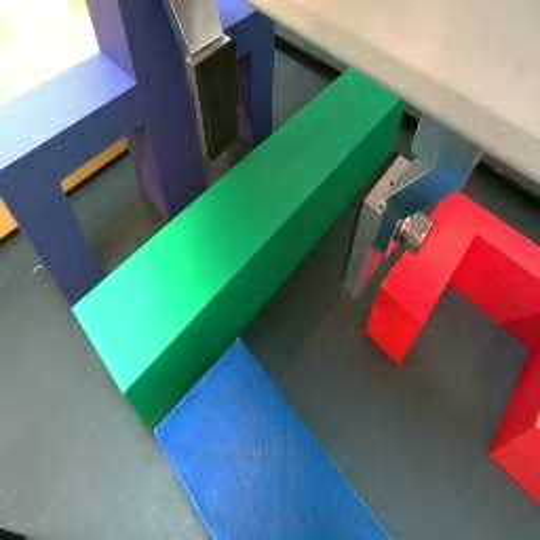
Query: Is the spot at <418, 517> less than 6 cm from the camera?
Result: no
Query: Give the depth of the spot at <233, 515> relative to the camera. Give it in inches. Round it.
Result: 4 in, roughly.
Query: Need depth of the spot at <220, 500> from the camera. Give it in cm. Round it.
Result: About 10 cm from the camera.
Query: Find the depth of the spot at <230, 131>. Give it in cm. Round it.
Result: The camera is 17 cm from the spot at <230, 131>.
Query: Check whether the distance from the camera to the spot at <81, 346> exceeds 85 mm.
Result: yes
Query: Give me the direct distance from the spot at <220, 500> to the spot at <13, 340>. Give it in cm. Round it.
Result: They're about 13 cm apart.
